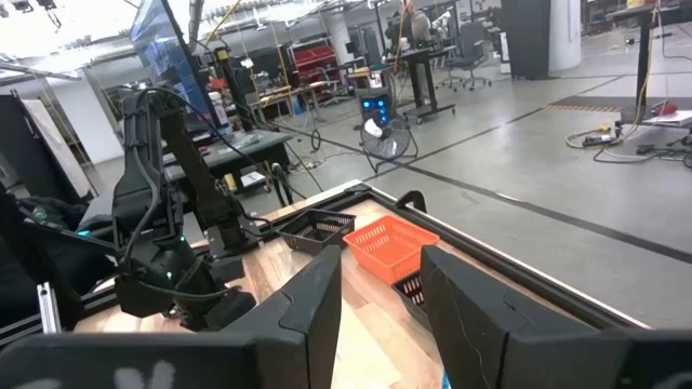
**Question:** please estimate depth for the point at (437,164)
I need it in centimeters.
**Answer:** About 341.3 cm from the camera.

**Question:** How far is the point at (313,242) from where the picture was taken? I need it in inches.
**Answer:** 28.0 in, roughly.

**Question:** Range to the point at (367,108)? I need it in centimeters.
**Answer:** Around 385.2 cm.

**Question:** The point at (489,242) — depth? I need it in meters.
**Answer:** Looks like 2.058 m.

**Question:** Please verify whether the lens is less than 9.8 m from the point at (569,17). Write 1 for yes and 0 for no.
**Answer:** 1

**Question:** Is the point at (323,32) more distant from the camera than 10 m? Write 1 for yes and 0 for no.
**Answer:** 0

